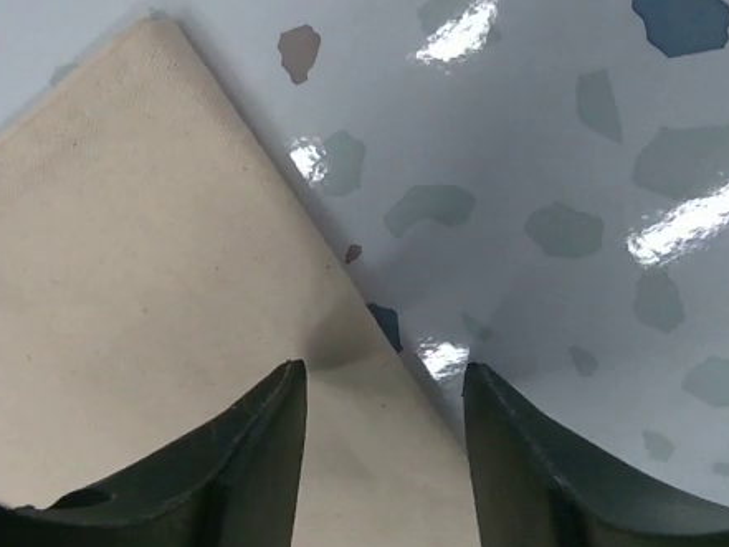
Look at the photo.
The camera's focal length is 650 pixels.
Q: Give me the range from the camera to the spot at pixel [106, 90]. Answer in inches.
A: It's roughly 5.7 inches from the lens.
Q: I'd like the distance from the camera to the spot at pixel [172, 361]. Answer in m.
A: Looks like 0.168 metres.
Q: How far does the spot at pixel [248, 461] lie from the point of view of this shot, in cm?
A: Somewhere near 8.9 centimetres.
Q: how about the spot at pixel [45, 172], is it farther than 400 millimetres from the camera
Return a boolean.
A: False
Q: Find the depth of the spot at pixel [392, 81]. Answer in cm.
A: The camera is 13.0 centimetres from the spot at pixel [392, 81].
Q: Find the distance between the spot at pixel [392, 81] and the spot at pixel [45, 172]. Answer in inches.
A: Approximately 3.3 inches.
